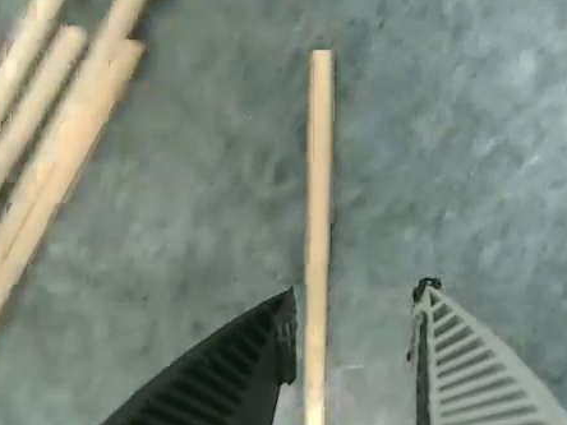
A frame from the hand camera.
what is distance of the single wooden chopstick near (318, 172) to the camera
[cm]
15.1 cm
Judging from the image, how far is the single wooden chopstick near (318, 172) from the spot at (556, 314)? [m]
0.075 m
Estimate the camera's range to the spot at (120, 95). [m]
0.156 m
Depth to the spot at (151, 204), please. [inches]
6.4 in
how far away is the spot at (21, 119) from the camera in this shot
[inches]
6.2 in
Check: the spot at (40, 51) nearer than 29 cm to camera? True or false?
true
